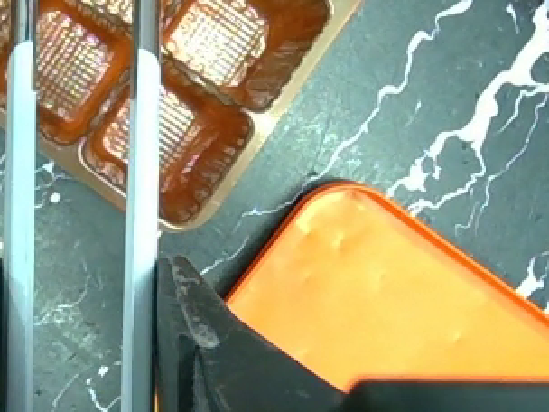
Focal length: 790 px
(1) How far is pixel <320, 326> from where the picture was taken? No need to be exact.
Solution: 0.32 metres
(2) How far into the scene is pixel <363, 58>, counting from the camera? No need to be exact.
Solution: 0.32 metres
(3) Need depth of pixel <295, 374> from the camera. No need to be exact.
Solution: 0.09 metres
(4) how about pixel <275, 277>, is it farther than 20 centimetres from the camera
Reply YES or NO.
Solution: YES
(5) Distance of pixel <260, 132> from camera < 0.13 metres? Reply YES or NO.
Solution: NO
